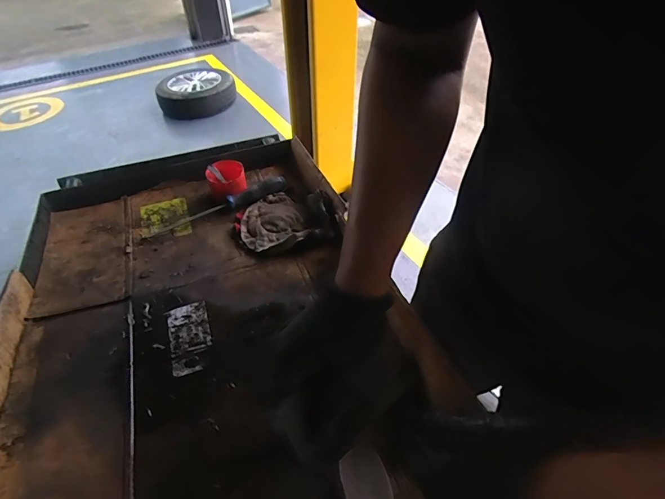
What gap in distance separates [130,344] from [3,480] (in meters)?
0.167

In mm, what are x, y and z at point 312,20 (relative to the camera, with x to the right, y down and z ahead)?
(-67, -743, 1221)

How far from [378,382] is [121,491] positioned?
0.868 ft

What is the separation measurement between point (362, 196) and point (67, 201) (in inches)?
22.52

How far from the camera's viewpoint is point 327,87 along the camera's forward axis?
142.2 centimetres

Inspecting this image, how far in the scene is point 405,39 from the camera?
36.2cm

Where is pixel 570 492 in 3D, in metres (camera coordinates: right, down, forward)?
(0.123, 0.127, 0.209)

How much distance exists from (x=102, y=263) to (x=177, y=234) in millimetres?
119

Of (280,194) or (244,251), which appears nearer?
(244,251)

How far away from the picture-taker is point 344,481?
0.331 m

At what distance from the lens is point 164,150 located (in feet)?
8.362

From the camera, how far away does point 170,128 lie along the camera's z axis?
8.335 ft

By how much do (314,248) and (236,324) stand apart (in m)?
0.157

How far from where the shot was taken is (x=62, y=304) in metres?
0.482

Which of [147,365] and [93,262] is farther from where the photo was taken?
[93,262]

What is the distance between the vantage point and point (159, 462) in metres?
0.355

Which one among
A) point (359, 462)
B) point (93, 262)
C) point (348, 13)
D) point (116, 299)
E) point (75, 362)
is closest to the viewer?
point (359, 462)

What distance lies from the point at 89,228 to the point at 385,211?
1.720 feet

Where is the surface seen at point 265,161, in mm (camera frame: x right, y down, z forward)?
(-130, -169, 715)

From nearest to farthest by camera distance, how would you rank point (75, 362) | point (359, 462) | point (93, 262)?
point (359, 462) < point (75, 362) < point (93, 262)

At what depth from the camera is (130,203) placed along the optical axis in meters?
0.653

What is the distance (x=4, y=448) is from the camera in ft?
1.147

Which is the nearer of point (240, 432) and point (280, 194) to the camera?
point (240, 432)
